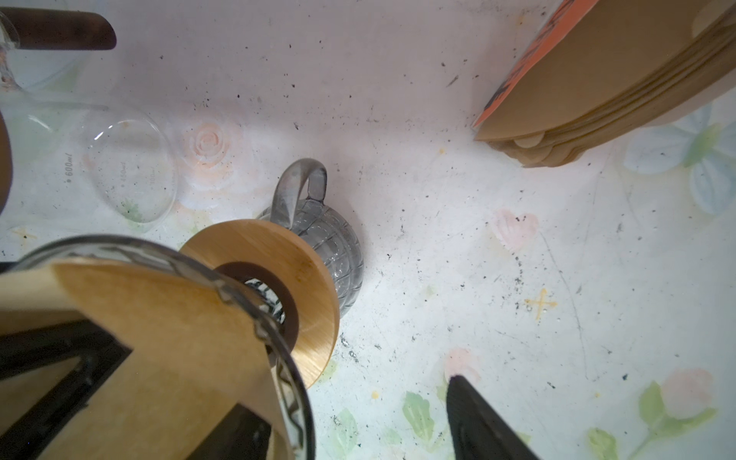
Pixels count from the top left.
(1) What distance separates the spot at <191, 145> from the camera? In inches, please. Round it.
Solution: The spot at <191, 145> sits about 10 in away.
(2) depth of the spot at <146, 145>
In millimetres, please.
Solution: Roughly 249 mm from the viewpoint.
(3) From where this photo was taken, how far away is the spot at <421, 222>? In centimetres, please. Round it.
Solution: The depth is 23 cm.
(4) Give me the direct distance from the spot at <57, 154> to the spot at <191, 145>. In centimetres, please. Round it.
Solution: roughly 15 cm
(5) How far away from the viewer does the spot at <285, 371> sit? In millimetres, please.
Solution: The spot at <285, 371> sits about 71 mm away.
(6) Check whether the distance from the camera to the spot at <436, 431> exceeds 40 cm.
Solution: nope
